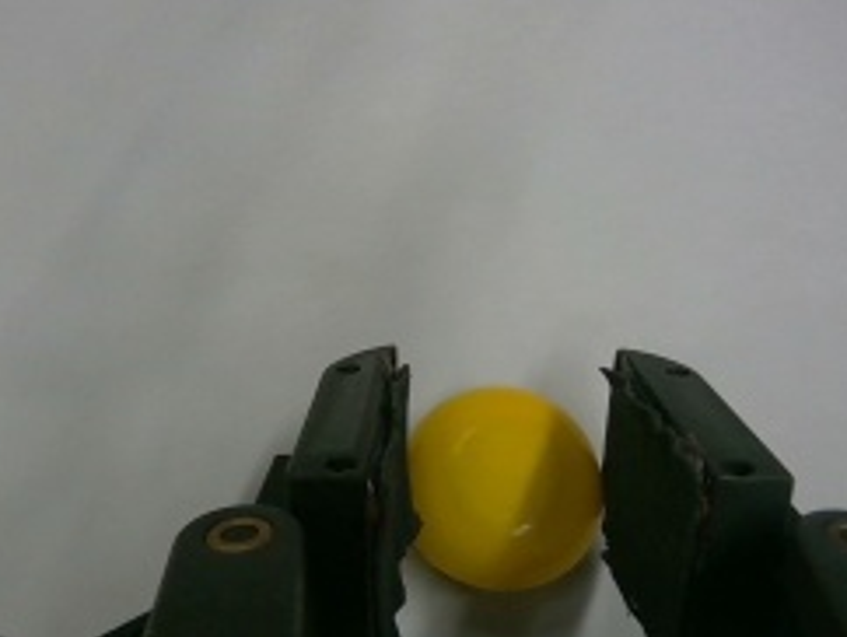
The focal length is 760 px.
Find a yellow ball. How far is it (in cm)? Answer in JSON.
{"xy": [502, 467], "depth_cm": 9.2}
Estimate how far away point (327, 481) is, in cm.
7.2
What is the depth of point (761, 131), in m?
0.144
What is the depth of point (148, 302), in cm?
12.7
